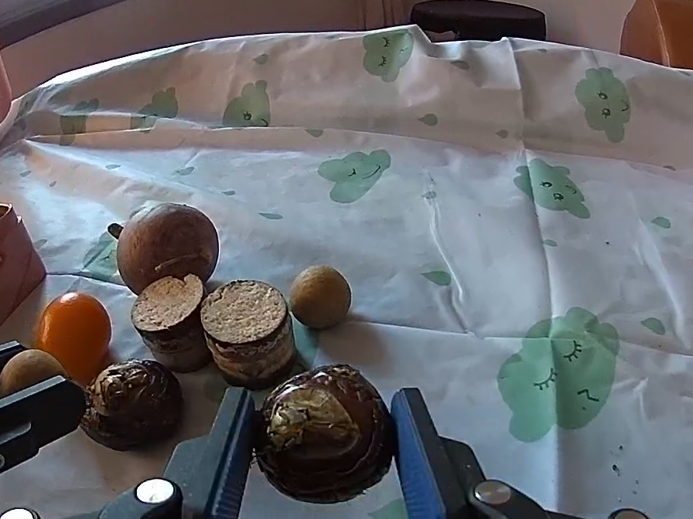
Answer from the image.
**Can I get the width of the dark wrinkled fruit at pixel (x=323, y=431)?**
3.4 cm

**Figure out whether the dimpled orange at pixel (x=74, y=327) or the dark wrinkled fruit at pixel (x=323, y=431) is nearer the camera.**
the dark wrinkled fruit

